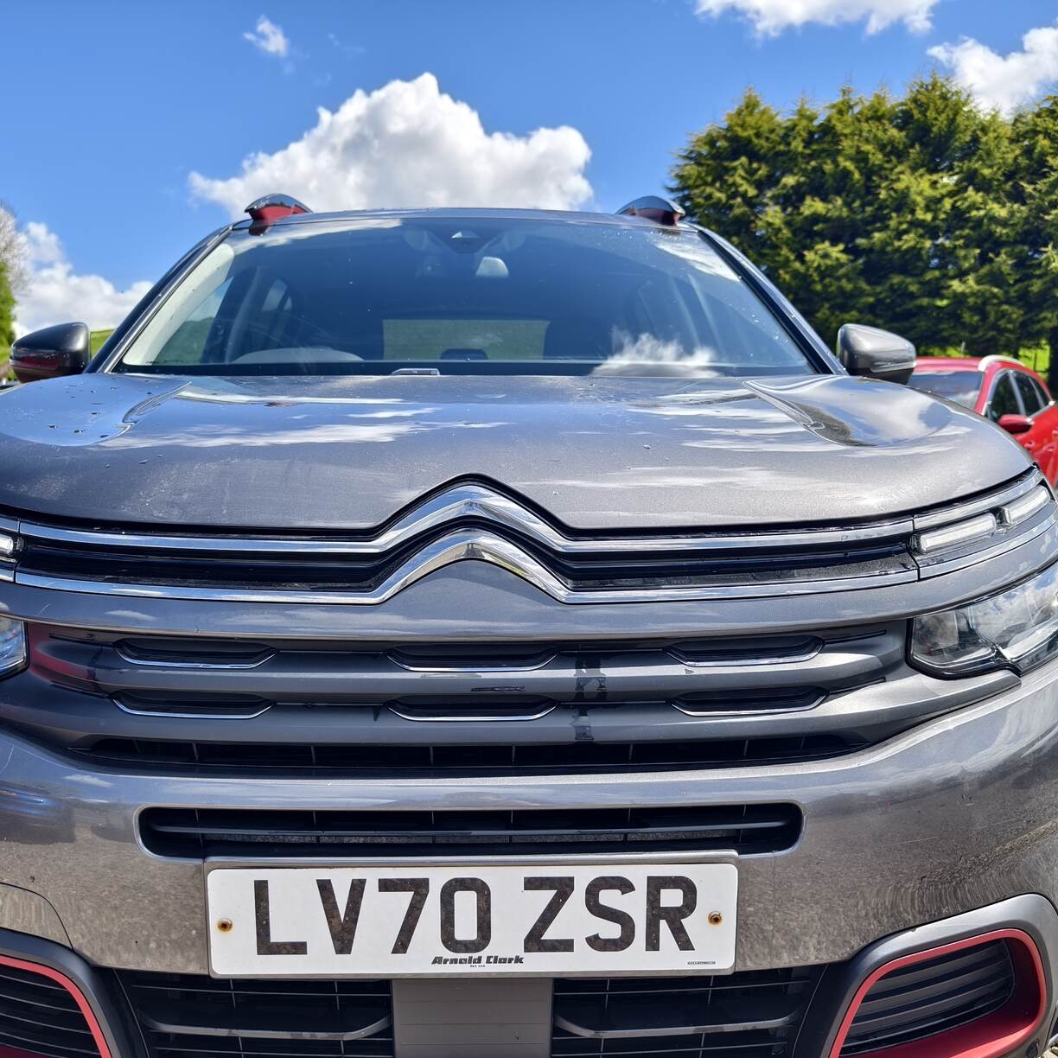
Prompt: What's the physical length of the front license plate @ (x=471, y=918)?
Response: approximately 2.0 feet

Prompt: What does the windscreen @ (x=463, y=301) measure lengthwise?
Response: approximately 4.0 feet

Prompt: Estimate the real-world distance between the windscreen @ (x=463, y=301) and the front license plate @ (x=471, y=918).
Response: approximately 5.1 feet

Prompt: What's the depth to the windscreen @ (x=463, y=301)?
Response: approximately 9.3 feet

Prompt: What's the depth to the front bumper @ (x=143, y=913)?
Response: approximately 5.4 feet

